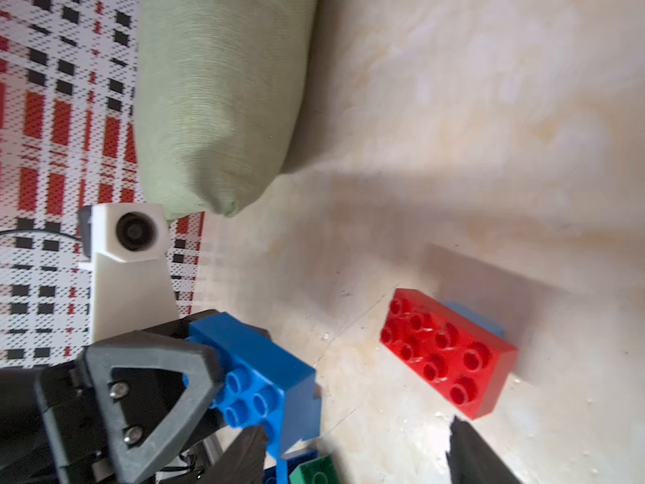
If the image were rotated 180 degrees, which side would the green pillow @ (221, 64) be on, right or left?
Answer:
right
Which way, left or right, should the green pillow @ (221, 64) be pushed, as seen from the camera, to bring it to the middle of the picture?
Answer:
right
